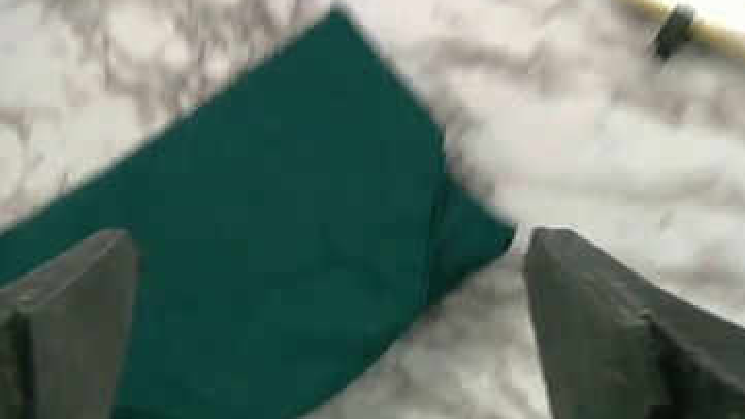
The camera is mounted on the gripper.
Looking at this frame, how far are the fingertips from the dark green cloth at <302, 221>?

roughly 34 centimetres

